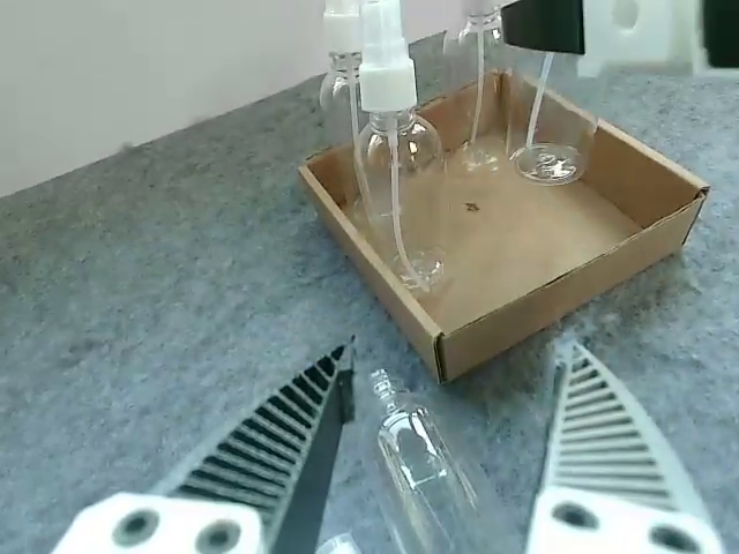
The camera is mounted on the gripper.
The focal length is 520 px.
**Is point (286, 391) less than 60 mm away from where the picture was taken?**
Nope

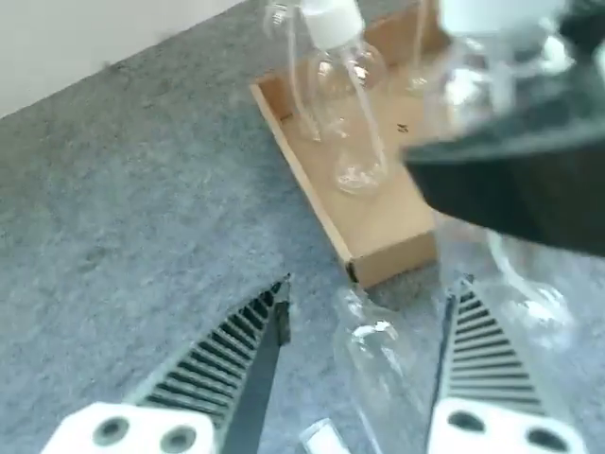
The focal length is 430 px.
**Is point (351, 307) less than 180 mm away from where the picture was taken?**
Nope

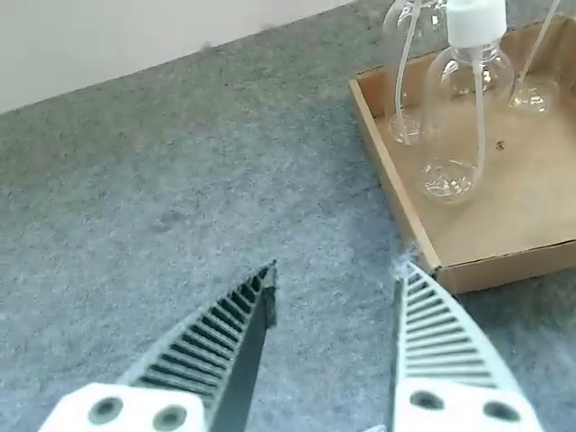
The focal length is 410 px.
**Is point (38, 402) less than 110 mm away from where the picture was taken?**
Nope

